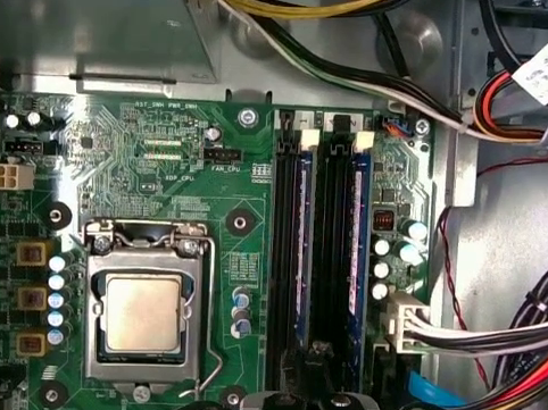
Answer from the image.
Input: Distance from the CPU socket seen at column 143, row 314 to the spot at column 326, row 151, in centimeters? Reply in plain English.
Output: roughly 9.8 cm
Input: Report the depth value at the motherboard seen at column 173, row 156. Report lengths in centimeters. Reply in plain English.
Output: 18.4 cm or so.
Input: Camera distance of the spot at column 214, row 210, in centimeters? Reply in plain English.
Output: 18.6 cm from the camera.
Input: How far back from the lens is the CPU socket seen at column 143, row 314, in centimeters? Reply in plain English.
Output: Roughly 18.2 cm from the viewpoint.
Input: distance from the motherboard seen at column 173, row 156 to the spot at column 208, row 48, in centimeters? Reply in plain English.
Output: About 5.5 cm apart.
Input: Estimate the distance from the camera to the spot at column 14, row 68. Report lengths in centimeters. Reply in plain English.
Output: Looks like 17.5 cm.
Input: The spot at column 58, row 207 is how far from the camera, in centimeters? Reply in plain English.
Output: 18.3 cm.
